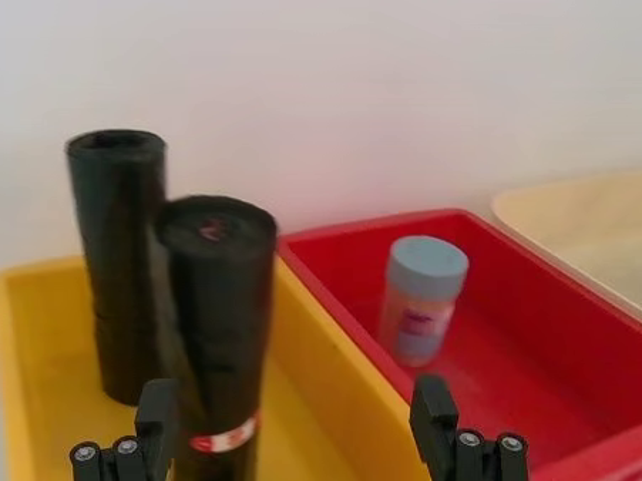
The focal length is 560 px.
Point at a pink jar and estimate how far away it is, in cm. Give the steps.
Position in the image: (426, 268)
Opposite edges: (386, 290), (451, 311)
Apparent span = √((451 − 386)² + (311 − 290)²) = 68 px
Real span ≈ 4.5 cm
Distance = focal length × real span ÷ apparent span = 560 × 4.5 ÷ 68 = 37.1 cm
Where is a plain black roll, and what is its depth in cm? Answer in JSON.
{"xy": [116, 164], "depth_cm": 26.2}
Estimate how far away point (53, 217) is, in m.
0.385
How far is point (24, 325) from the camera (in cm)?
36.4
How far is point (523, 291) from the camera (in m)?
0.417
